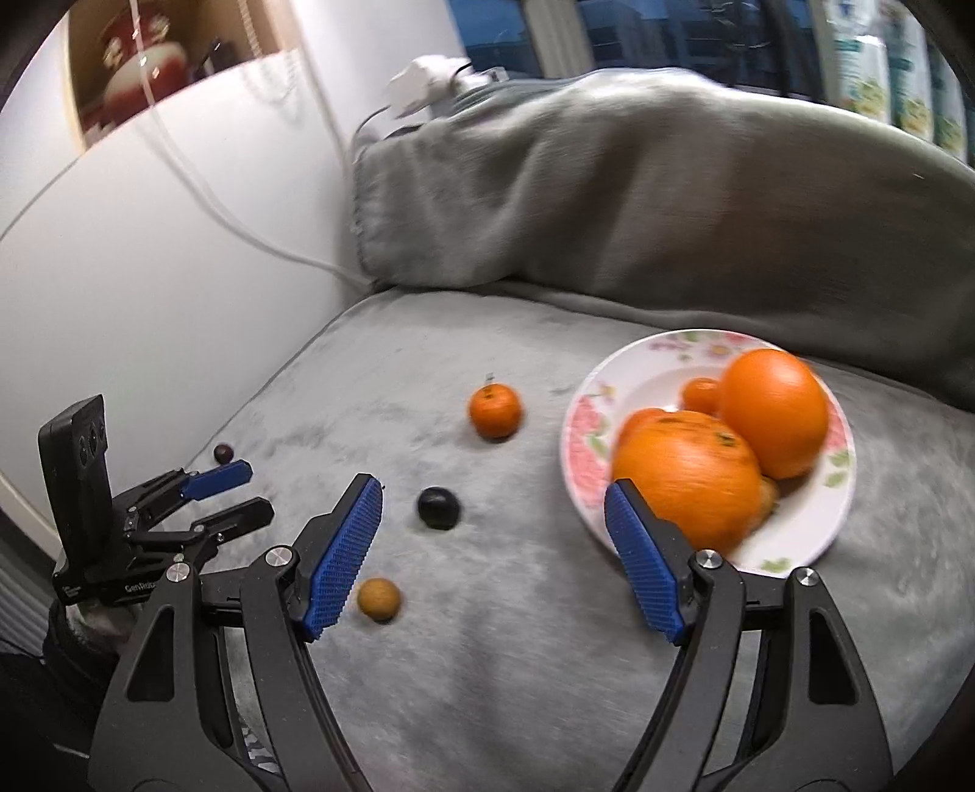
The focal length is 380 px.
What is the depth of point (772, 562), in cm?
11.9
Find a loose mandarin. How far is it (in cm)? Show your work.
Position in the image: (495, 412)
Edges: (472, 393), (518, 430)
Span in the image = sqrt((518 - 472)^2 + (430 - 393)^2) = 59 px
Physical span: about 3.9 cm
Depth = focal length * physical span / span in the image = 380 * 3.9 / 59 = 25.1 cm
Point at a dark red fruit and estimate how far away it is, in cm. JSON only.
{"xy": [223, 452], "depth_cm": 30.9}
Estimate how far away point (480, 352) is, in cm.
32.9
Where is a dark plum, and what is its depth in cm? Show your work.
Position in the image: (437, 507)
Edges: (416, 508), (461, 508)
Span in the image = 461 - 416 = 45 px
Physical span: about 2.6 cm
Depth = focal length * physical span / span in the image = 380 * 2.6 / 45 = 22.0 cm
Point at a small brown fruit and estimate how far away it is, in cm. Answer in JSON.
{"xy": [378, 599], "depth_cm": 16.5}
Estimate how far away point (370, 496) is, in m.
0.10
